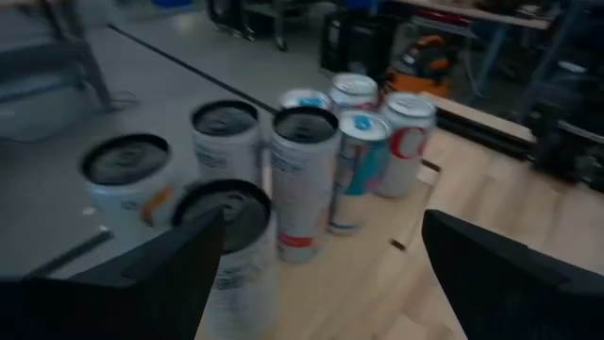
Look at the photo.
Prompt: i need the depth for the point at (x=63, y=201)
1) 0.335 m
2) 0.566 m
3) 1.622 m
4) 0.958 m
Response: 3)

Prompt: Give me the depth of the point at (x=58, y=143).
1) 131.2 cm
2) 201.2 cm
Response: 2)

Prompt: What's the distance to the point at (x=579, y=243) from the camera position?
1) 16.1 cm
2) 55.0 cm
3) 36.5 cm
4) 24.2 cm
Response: 2)

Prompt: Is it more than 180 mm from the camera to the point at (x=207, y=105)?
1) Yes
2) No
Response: 1)

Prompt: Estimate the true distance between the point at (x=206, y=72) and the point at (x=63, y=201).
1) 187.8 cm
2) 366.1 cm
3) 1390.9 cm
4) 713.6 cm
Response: 1)

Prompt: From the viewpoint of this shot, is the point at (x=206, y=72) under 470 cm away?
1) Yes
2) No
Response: 1)

